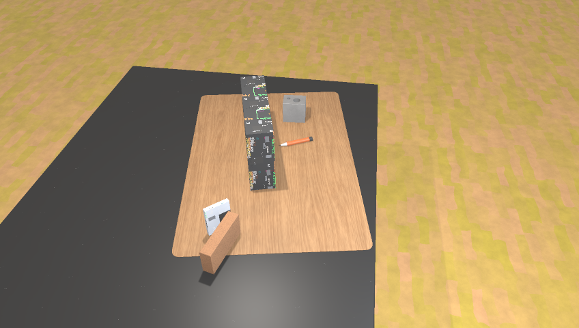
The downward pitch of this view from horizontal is 41 deg.
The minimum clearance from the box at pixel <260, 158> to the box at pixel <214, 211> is 11.0cm.
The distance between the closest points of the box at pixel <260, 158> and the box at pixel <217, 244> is 12.8cm.
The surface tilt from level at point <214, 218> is 90 deg.
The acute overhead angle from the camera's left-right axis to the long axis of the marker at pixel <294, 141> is 19 deg.
